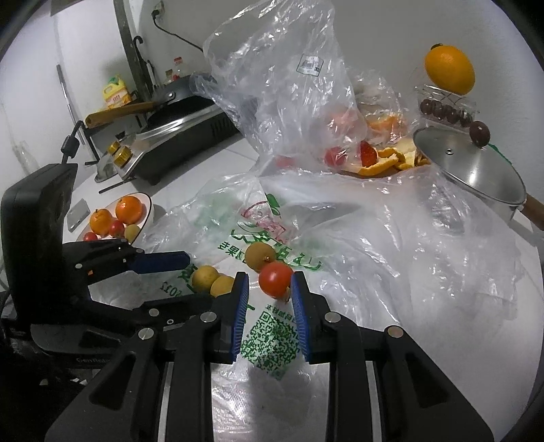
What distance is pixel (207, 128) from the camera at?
0.379 m.
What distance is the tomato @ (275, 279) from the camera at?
0.152 m.
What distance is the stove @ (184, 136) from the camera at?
0.344 m.
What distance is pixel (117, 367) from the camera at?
0.044 m.
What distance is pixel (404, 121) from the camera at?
0.250 m.
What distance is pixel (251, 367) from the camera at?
0.124 m.
